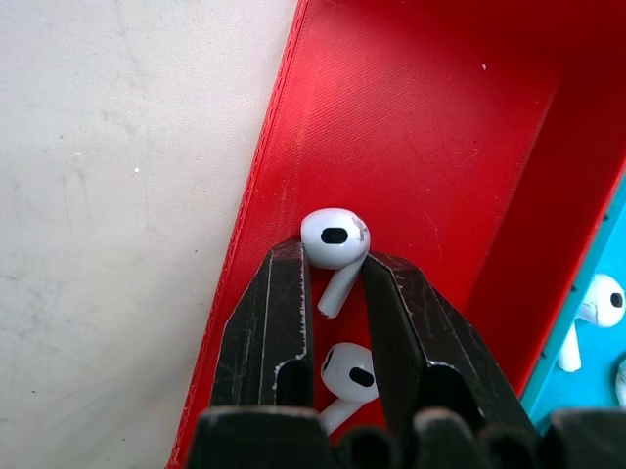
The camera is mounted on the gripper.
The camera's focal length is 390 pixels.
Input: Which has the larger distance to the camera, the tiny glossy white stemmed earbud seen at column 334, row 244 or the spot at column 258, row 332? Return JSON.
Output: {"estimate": "tiny glossy white stemmed earbud seen at column 334, row 244"}
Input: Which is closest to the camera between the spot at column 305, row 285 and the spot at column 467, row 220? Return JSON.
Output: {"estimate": "spot at column 305, row 285"}
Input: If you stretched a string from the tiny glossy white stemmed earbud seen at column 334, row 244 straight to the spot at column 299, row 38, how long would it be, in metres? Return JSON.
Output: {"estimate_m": 0.053}
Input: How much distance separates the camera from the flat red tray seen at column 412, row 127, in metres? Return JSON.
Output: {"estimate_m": 0.105}
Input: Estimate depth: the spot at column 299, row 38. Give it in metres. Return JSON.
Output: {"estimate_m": 0.097}
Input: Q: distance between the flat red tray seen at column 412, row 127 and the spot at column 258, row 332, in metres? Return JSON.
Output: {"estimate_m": 0.071}
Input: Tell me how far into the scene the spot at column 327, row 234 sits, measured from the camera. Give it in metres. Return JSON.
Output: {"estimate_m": 0.093}
